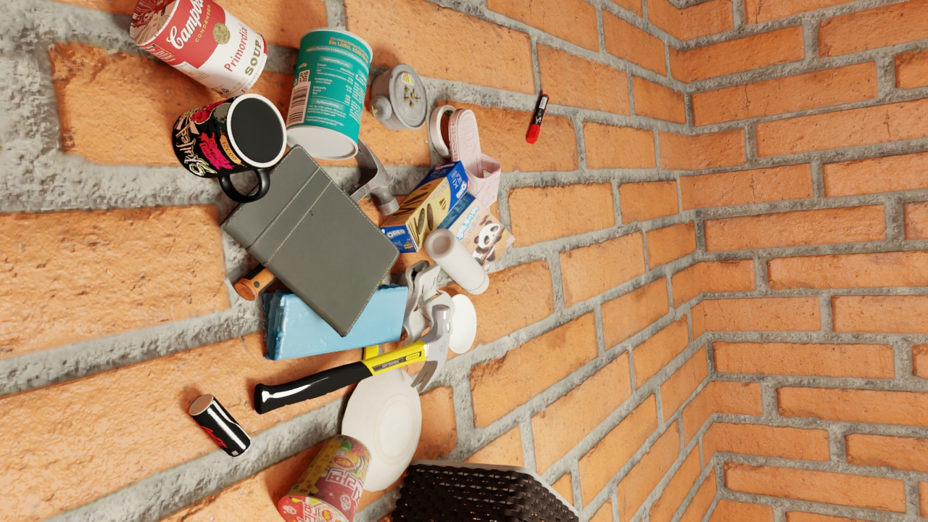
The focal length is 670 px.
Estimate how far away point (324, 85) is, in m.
0.847
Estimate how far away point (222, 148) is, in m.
0.725
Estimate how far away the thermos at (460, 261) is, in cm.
113.9
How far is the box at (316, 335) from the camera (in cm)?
92.8
